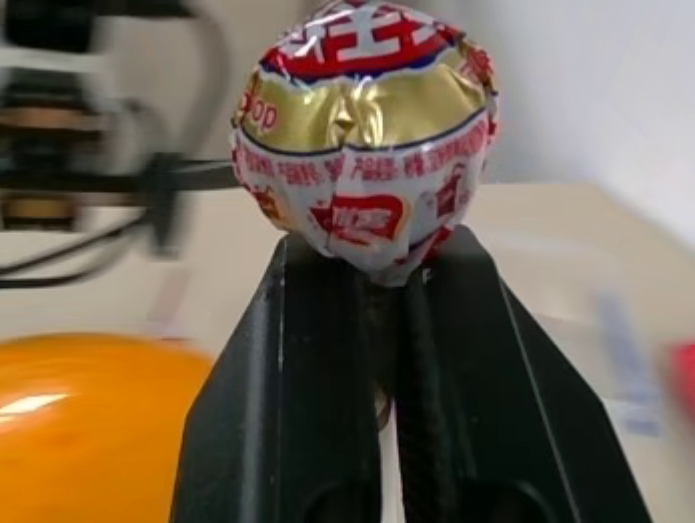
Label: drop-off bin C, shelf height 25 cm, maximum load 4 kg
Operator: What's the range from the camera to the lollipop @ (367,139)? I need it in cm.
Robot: about 6.7 cm
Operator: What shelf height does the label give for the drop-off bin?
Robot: 25 cm
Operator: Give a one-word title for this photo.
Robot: Lollipop
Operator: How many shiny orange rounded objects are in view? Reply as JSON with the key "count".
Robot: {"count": 1}
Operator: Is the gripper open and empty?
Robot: No, its jaws are closed on a wrapped lollipop.
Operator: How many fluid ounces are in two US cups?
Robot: Two US cups hold 16 US fluid ounces.
